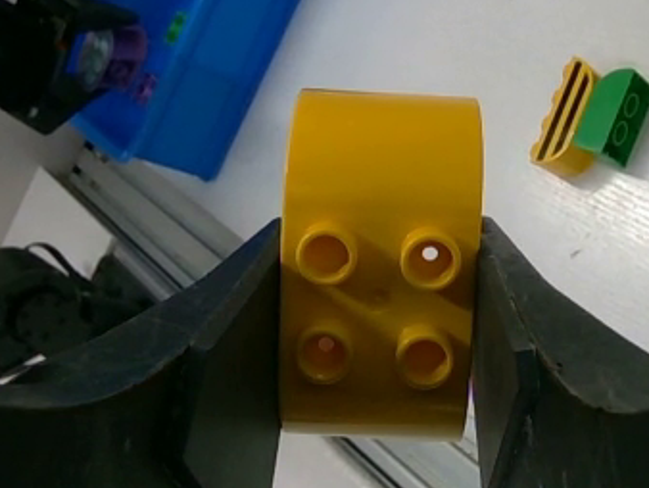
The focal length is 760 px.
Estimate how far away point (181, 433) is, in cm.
7.3
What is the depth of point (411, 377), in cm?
11.9
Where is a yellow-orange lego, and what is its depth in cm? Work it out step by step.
Location: (383, 198)
Edges: (370, 433), (388, 95)
Apparent size = √((388 − 370)² + (433 − 95)²) = 338 px
Real size ≈ 5.7 cm
Depth = focal length × real size / apparent size = 760 × 5.7 / 338 = 12.8 cm
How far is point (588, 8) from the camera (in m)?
0.451
